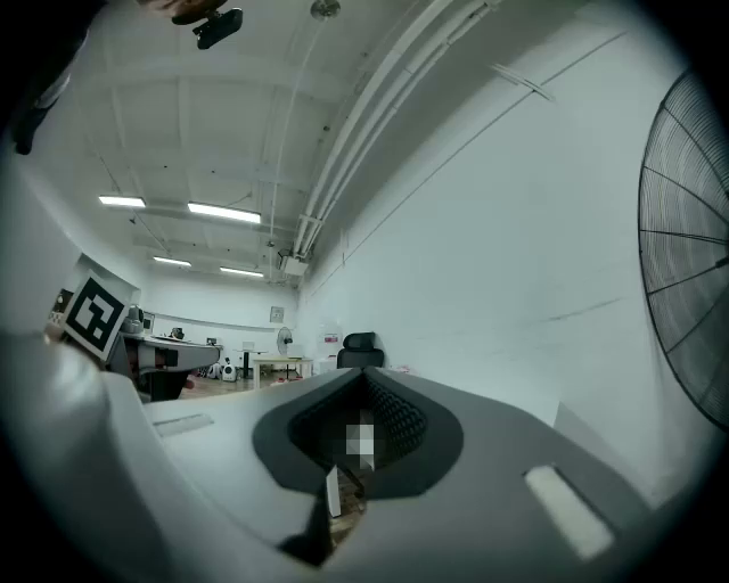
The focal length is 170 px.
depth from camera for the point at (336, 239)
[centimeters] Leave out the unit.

277

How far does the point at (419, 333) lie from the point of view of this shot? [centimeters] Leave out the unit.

103

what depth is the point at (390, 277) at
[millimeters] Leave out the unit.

1392

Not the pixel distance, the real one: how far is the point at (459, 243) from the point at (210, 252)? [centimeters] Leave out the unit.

582

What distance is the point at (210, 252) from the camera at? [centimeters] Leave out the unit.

387

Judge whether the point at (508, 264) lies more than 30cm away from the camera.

yes

